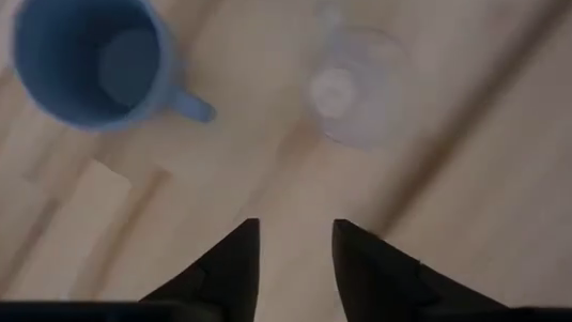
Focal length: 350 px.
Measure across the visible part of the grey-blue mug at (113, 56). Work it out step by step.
Real size ≈ 9.1 cm
Edges: (13, 56), (176, 56)
Size in pixels = 176 − 13 = 163 px
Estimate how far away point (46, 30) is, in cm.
20.5
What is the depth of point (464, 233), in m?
0.286
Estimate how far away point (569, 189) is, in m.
0.285
